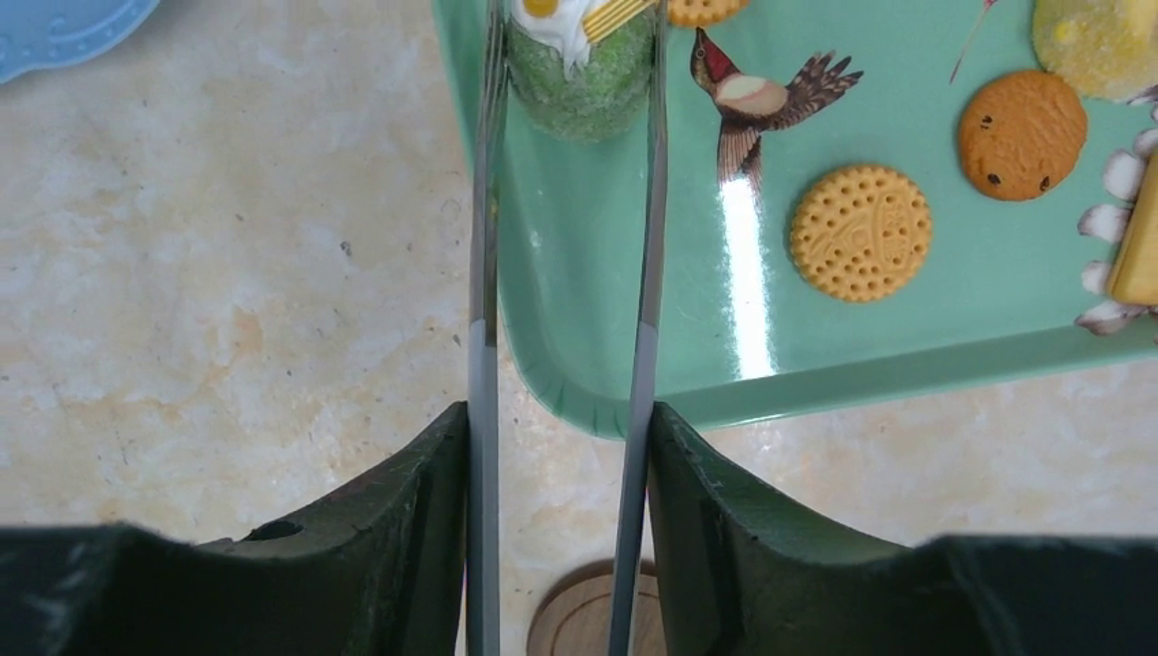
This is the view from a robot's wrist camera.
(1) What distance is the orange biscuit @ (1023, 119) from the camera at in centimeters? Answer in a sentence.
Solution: Measured from the camera, the orange biscuit @ (1023, 119) is 20.0 cm away.
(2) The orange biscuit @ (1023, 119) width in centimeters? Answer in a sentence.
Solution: The width across the orange biscuit @ (1023, 119) works out to 4.2 cm.
